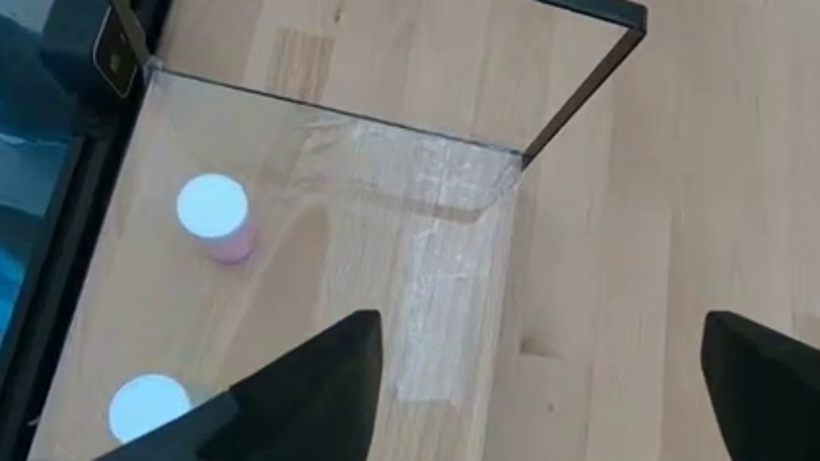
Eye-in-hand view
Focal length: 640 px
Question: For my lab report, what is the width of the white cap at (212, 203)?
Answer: 2.6 cm

